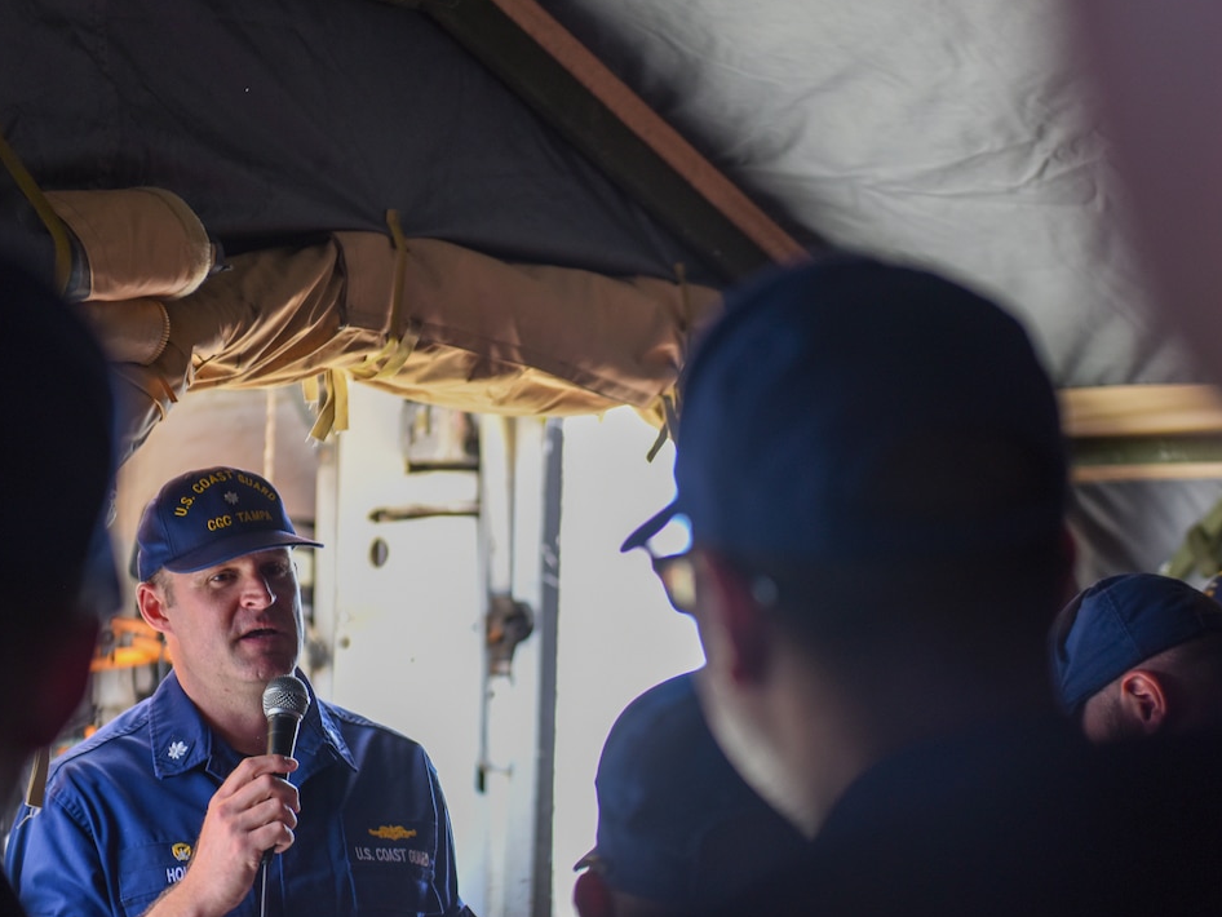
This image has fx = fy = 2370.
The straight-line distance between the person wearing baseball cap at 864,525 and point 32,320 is 430 millimetres.
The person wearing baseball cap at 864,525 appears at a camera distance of 1169 millimetres.
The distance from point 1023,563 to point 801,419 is 133 millimetres.
